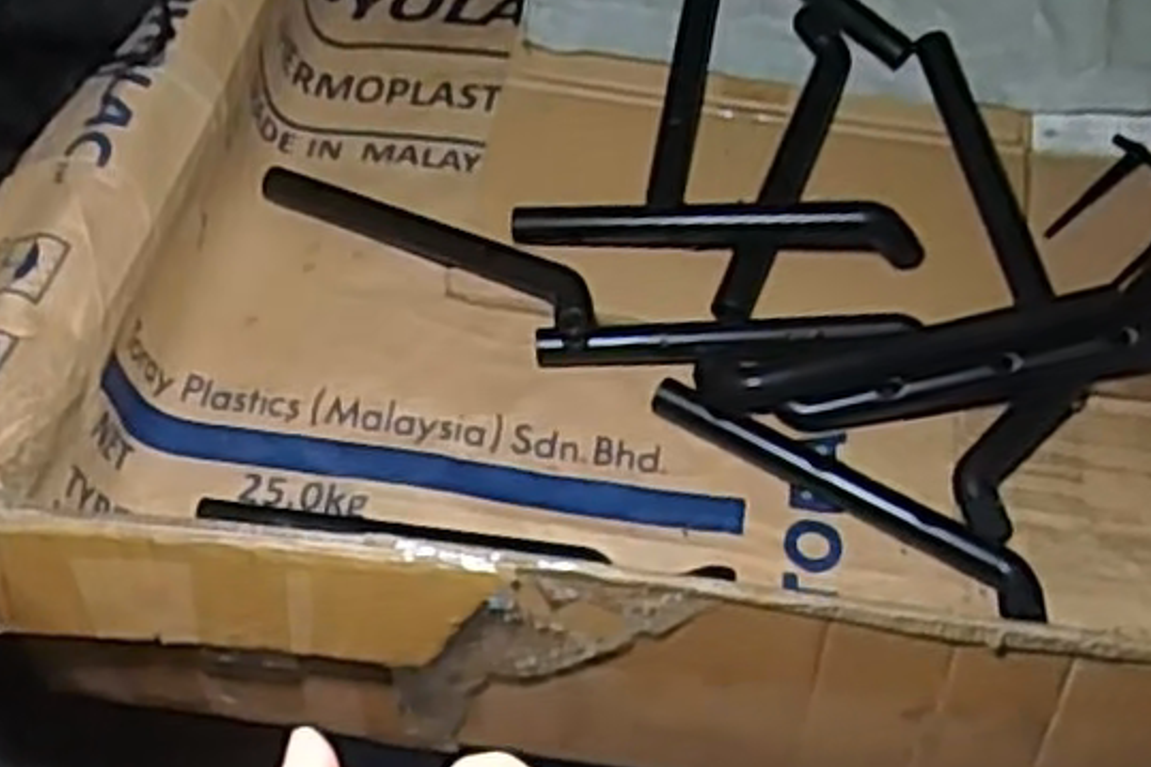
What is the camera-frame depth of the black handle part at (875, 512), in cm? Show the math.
Edge pixels: (661, 383), (1047, 607)
Physical size parallel to the image plane ≈ 25.2 cm
Size in pixels = √((1047 − 661)² + (607 − 383)²) = 446 px
Focal length ≈ 1380 px
Depth = focal length × physical size / size in pixels = 1380 × 25.2 / 446 = 78.0 cm
